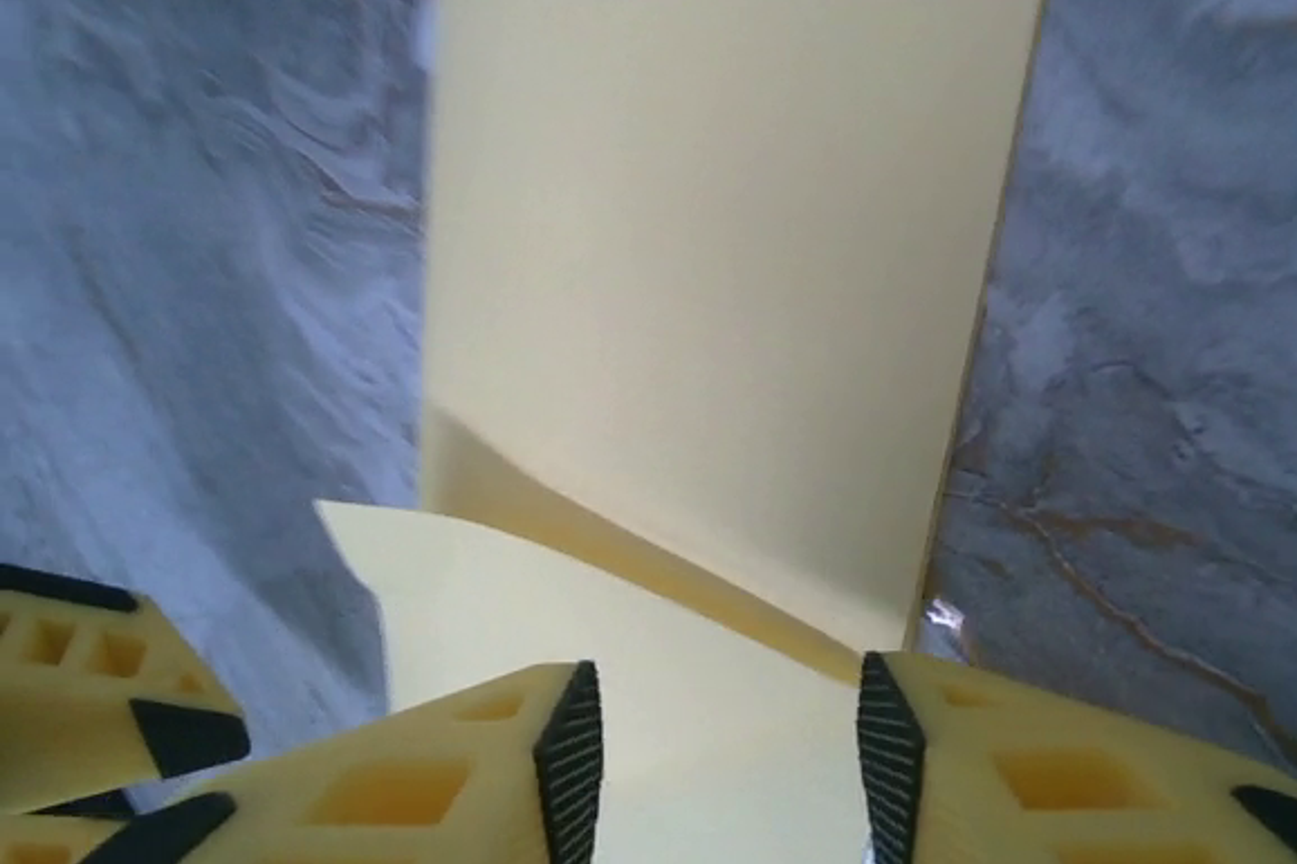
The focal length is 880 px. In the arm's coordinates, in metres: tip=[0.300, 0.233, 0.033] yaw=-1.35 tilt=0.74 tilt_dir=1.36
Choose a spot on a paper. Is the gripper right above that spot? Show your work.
Paper: pixel (734, 50)
Where the gripper would land: (841, 626)
Offset right in the image ~ -0.014 m
Offset up in the image ~ 0.071 m
Image right, in the arm's axes = (cos(yaw), sin(yaw)) = (cos(-1.35), sin(-1.35)) = (0.219, -0.976)
Image up, in the arm's axes = (-sin(yaw), cos(yaw)) = (0.976, 0.219)
Move = offset right * image right + offset up * image up = -0.014 * (0.219, -0.976) + 0.071 * (0.976, 0.219) = (0.066, 0.029) m
New position = tip + move = (0.300, 0.233) + (0.066, 0.029) = (0.366, 0.262) m
Length of the move = sqrt(0.066**2 + 0.029**2) = 0.072 m
Lined up (within 0.02 m)? 0.072 >= 0.02, so no
